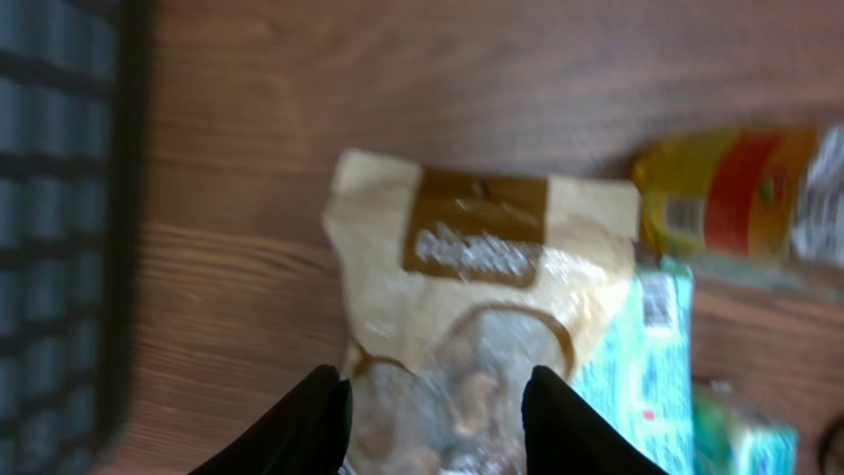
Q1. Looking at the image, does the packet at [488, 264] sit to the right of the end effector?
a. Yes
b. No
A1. a

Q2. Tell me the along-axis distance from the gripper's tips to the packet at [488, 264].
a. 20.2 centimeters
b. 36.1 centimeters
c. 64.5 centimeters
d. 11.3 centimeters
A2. d

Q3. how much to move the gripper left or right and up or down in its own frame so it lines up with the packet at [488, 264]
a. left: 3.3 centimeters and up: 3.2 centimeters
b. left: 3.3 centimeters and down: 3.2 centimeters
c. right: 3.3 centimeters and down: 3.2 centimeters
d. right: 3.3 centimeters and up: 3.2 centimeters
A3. c

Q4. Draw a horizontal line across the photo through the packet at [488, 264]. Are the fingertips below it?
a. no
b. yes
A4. b

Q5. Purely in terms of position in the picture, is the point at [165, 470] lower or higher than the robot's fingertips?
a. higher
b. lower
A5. b

